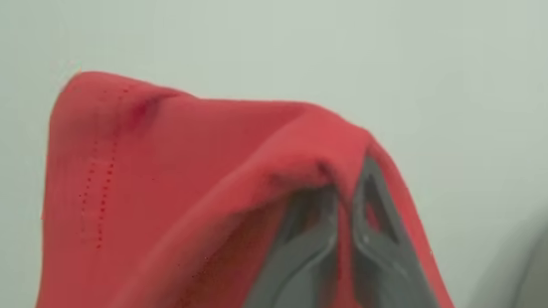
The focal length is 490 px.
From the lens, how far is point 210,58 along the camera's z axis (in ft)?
1.475

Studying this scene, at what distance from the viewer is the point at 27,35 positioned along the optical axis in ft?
1.346

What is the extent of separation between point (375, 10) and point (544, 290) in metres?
0.438

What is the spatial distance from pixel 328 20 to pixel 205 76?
12.8cm

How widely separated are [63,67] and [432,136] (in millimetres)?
384

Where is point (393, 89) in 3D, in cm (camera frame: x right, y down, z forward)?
(13.0, -6.9, 50.5)

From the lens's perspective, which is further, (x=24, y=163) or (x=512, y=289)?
(x=512, y=289)

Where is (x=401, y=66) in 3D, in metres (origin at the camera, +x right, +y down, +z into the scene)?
(0.136, -0.093, 0.494)

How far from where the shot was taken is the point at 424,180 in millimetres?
567

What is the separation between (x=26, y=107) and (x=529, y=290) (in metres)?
0.640

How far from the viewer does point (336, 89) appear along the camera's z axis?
491 mm

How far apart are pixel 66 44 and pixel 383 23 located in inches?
11.33

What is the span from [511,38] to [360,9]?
0.616 ft

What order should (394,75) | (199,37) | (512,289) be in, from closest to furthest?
(199,37) → (394,75) → (512,289)

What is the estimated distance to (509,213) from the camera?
2.055ft

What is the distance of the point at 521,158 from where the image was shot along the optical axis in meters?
0.587

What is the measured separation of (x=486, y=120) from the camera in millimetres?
549

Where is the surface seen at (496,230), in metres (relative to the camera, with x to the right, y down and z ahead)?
(0.314, 0.108, 0.637)

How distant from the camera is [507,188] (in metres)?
0.605

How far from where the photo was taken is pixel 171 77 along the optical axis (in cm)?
45.0

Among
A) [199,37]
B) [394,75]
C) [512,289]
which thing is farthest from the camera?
[512,289]
